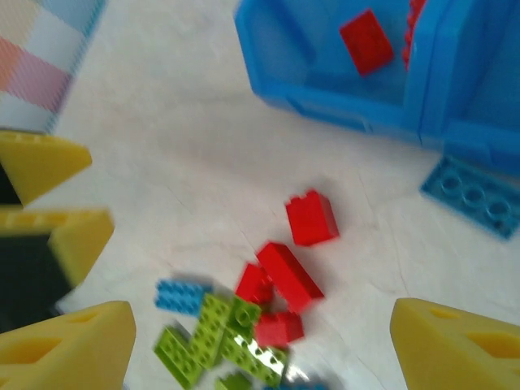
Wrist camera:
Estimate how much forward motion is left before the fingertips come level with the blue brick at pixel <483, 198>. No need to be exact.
About 12 centimeters
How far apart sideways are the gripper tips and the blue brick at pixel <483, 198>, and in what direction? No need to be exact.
15 centimeters right
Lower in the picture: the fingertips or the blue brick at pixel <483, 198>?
The fingertips
